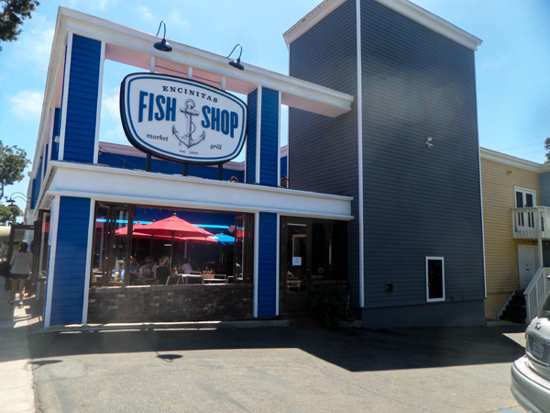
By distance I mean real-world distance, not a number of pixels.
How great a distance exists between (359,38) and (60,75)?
819 cm

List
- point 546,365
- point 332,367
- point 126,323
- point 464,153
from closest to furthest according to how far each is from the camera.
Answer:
1. point 546,365
2. point 332,367
3. point 126,323
4. point 464,153

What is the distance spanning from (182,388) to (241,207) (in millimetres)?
5132

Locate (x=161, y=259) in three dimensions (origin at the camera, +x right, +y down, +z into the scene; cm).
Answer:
(-303, 141, 1048)

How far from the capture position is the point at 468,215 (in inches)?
542

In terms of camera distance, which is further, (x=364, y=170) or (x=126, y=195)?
(x=364, y=170)

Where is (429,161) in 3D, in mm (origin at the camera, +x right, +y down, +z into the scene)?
(5043, -1481, 12805)

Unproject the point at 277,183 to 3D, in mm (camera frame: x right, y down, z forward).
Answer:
(59, -603, 10117)

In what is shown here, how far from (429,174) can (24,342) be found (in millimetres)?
11567

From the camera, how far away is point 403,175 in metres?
12.0

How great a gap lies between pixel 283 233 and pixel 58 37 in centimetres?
672

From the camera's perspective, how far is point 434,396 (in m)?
5.28

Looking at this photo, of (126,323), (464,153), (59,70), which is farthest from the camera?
(464,153)

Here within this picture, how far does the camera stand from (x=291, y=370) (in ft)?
19.3

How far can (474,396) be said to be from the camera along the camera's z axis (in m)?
5.45

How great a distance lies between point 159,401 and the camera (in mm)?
4191

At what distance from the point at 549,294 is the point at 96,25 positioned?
29.4 ft

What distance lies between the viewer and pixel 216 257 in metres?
18.3

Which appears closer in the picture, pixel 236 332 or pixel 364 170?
pixel 236 332

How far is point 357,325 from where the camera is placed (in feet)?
34.0

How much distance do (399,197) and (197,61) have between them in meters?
6.90

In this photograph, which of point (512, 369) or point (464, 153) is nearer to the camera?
point (512, 369)

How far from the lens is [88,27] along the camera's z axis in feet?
26.3
